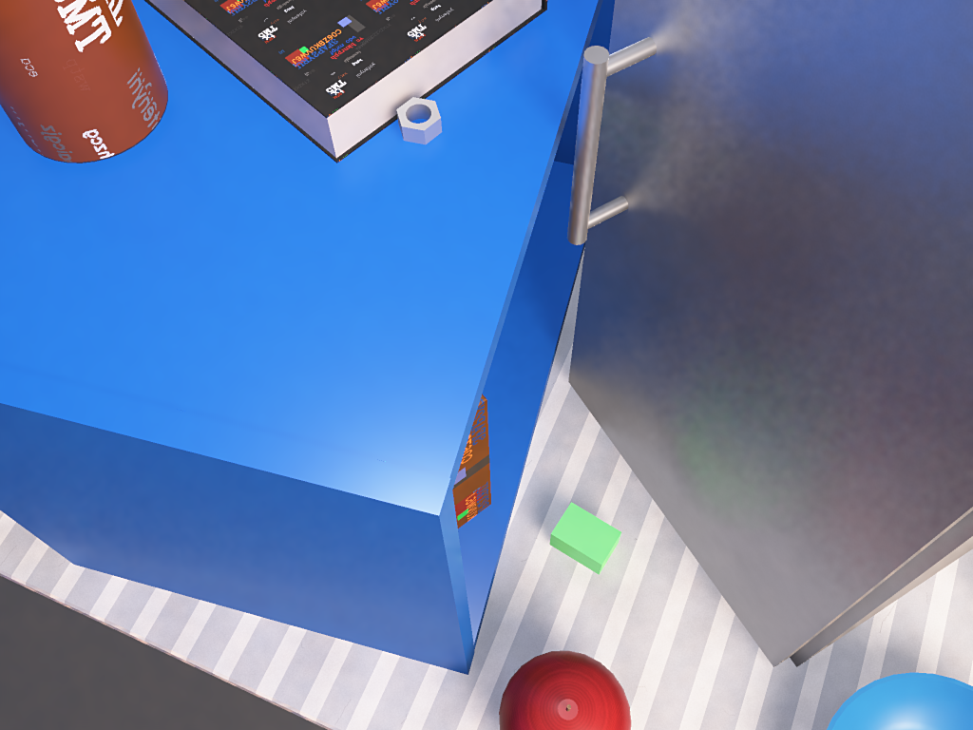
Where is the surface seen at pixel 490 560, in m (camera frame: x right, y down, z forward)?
(0.003, 0.139, 0.683)

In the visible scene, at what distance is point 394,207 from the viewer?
447 mm

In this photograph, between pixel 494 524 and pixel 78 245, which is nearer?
pixel 78 245

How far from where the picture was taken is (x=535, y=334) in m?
0.77

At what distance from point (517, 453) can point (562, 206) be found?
234 millimetres

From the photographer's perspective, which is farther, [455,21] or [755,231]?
[455,21]

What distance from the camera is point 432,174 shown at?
456 millimetres

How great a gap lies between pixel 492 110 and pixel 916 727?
19.14 inches

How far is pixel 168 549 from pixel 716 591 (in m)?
0.38

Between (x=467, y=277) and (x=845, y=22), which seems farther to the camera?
(x=467, y=277)

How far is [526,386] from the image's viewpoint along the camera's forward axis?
74.8cm

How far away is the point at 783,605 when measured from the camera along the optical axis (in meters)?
0.59

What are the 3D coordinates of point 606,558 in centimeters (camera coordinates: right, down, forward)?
(8.5, 13.7, 68.0)

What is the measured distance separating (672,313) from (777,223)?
137mm

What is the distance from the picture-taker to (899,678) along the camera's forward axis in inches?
24.37

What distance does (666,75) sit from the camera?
0.43 m

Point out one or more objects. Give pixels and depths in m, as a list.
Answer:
- nut (416, 112): 0.469 m

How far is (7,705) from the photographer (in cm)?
127.6
